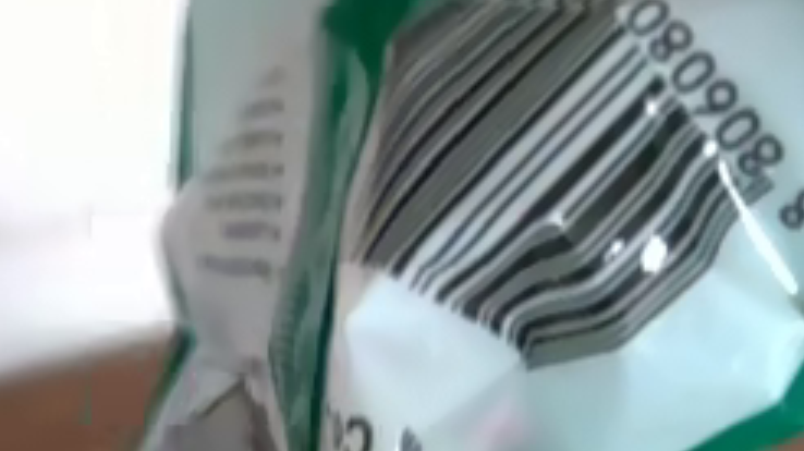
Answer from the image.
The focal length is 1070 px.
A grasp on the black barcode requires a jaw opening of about 0.028 m.
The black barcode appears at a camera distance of 0.087 m.
